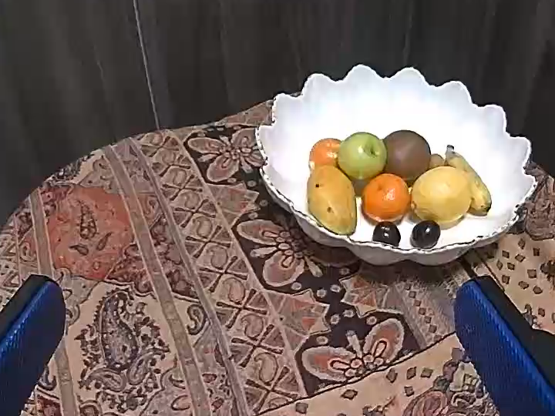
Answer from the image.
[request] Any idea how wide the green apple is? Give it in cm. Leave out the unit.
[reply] 4.8
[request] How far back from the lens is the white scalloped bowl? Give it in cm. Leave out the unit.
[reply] 55.8
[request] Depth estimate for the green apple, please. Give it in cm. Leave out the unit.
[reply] 44.7
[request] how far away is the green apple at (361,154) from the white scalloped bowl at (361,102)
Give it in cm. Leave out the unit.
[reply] 12.9
